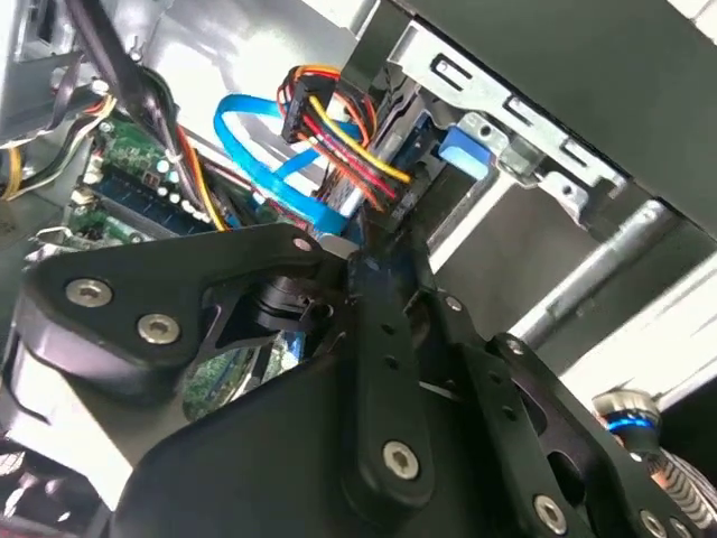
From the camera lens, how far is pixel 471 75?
0.399 feet

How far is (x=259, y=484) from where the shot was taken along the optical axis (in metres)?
0.06

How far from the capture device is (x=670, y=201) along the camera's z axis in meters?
0.13

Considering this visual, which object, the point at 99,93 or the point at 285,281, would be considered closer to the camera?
the point at 285,281

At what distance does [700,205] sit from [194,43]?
280 mm

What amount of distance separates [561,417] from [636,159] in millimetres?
77

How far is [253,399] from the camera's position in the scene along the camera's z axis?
0.07 m

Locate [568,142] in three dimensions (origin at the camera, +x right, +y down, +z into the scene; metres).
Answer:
(0.062, -0.036, 0.129)

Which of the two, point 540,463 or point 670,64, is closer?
point 540,463

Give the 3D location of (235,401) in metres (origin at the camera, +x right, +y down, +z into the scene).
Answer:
(-0.020, 0.022, 0.072)

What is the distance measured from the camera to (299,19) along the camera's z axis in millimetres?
267

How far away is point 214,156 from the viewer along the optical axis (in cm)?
31.3

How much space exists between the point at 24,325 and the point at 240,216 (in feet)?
0.65

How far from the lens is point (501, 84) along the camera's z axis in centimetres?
12.2

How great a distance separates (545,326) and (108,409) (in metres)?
0.15

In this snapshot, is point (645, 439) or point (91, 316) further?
point (645, 439)

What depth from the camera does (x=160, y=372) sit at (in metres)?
0.07

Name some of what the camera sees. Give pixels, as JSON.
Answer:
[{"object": "coloured power wires", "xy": [337, 128]}]
